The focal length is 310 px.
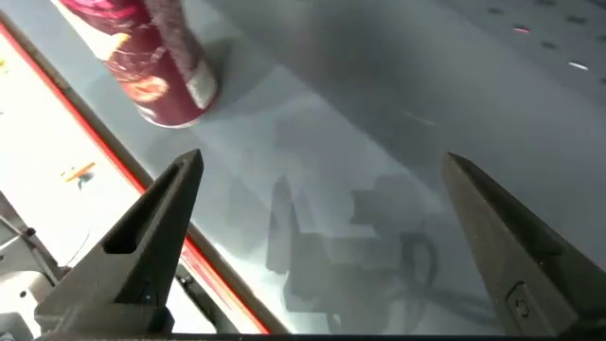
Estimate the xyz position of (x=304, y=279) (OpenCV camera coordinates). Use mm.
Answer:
(2, 77, 217)

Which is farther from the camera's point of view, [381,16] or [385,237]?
[381,16]

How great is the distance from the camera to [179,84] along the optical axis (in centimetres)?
20.3

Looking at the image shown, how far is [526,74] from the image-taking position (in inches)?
10.37

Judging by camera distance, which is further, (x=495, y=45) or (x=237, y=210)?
(x=495, y=45)

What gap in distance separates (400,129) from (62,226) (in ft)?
1.353

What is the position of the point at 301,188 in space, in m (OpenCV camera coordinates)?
(0.000, 0.014, 0.238)

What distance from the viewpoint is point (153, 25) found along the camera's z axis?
15.4cm

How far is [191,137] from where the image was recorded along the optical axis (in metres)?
0.251

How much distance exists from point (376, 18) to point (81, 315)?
306 mm

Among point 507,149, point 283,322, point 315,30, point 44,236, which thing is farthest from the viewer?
point 44,236

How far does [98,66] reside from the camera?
272 mm

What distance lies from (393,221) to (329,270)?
0.194 feet

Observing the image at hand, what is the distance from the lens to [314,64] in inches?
10.75

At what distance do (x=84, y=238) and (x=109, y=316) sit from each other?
39.7cm

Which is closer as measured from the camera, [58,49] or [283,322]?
[283,322]

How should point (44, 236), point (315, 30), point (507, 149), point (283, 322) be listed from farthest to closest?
point (44, 236), point (315, 30), point (507, 149), point (283, 322)

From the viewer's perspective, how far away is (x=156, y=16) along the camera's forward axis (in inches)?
5.99

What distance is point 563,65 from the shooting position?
0.860ft

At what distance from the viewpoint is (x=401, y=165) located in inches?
9.55

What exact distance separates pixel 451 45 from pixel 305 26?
133 millimetres

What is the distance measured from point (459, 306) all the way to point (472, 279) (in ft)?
0.067

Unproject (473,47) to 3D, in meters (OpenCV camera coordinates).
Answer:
(0.154, -0.109, 0.274)
